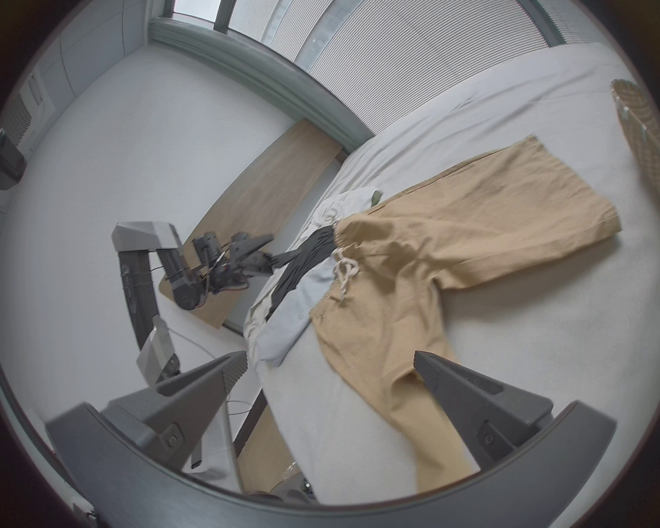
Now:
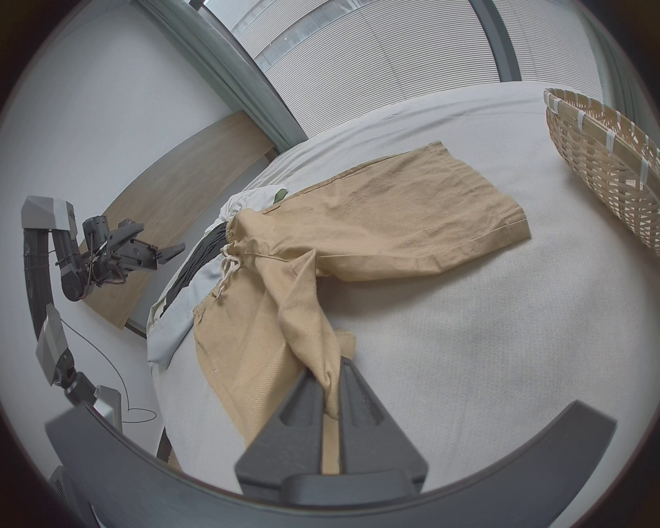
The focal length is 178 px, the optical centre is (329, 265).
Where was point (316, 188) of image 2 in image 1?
[418, 189]
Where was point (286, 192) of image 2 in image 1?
[380, 193]
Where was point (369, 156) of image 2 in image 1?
[465, 151]
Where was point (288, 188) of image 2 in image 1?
[382, 190]
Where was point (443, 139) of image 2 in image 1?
[534, 131]
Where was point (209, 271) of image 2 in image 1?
[318, 275]
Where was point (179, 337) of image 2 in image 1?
[294, 337]
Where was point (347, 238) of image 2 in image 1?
[482, 243]
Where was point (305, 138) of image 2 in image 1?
[372, 135]
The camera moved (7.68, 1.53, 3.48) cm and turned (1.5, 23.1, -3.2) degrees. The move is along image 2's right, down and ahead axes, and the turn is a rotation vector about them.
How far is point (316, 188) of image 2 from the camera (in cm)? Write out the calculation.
Same point in image 1: (418, 189)
Lens distortion: too large to triangulate
Estimated depth ≈ 35.6 cm
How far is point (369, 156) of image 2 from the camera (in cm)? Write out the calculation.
Same point in image 1: (465, 151)
Lens distortion: too large to triangulate
Estimated depth ≈ 33.0 cm
